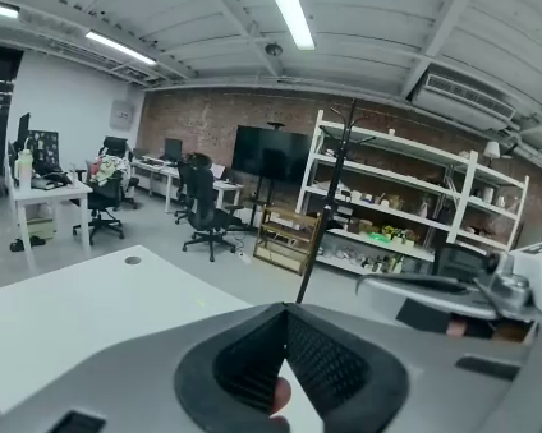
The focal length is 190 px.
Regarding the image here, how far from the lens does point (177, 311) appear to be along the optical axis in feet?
1.53

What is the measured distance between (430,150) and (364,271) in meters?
1.72

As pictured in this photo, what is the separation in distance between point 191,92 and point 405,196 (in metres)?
4.59

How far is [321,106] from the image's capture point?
2740mm

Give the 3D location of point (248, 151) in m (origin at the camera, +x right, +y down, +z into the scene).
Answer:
(-0.346, -0.994, 2.838)

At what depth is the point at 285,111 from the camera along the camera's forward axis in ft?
9.71

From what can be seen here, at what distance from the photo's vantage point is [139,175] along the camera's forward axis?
4.36 meters

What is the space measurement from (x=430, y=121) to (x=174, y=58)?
4643 mm

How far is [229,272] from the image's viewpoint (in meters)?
2.04

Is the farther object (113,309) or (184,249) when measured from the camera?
(184,249)

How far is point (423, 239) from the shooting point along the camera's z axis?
2404mm

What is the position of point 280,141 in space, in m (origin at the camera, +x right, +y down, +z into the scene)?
(0.131, -1.074, 2.619)

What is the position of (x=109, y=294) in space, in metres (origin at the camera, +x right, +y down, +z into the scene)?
(-0.454, 0.221, 0.436)

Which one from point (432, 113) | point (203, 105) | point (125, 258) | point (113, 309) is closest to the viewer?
point (113, 309)

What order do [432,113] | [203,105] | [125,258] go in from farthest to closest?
[203,105], [432,113], [125,258]

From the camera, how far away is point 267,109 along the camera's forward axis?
120.80 inches

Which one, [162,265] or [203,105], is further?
[203,105]

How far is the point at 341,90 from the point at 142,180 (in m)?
4.80

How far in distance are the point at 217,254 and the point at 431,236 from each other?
117.93 inches

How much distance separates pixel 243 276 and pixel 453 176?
125.02 inches

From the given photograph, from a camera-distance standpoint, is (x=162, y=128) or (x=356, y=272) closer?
(x=356, y=272)

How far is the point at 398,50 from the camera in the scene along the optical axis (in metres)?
1.33

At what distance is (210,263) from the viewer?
212.3 cm
